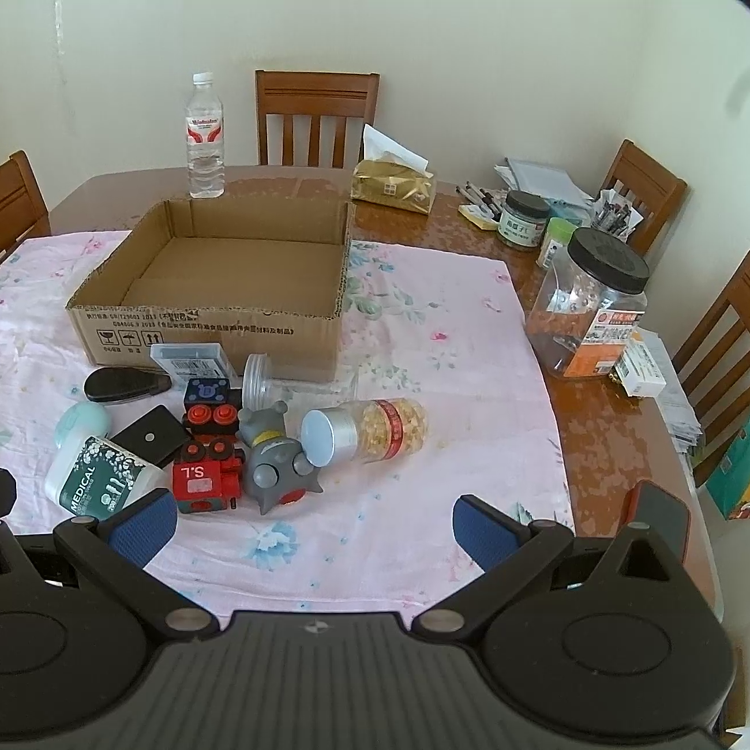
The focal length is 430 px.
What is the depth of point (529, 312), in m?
0.482
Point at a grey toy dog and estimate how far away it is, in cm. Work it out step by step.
Position in the image: (277, 469)
Edges: (255, 411), (289, 502)
Span in the image = sqrt((289 - 255)^2 + (502 - 411)^2) = 97 px
Actual span: about 7.1 cm
Depth = focal length * actual span / span in the image = 430 * 7.1 / 97 = 31.5 cm
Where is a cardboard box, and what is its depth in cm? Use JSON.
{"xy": [248, 274], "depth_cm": 48.2}
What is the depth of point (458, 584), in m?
0.274
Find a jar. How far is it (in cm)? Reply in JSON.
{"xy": [591, 300], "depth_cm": 33.7}
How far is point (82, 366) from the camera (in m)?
0.400
